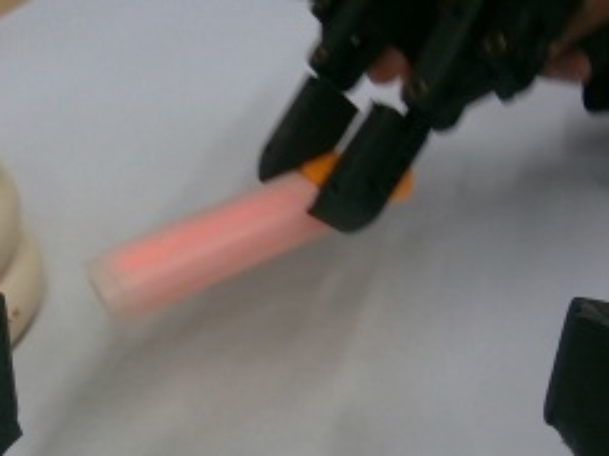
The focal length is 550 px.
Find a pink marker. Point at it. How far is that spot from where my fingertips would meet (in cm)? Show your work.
Where the fingertips would meet: pixel (275, 331), depth ≈ 11.4 cm
Pink marker: pixel (179, 260), depth ≈ 17.0 cm
Forward = object depth - fingertip depth = 17.0 - 11.4 = 5.6 cm
Right of the fingertips ≈ -2.5 cm
Down from the fingertips ≈ -1.8 cm
Distance = √(forward² + right² + down²) = √(5.6² + (-2.5)² + (-1.8)²) = 6.4 cm
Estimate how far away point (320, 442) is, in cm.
19.6
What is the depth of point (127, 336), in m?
0.232
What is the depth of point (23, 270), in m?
0.222
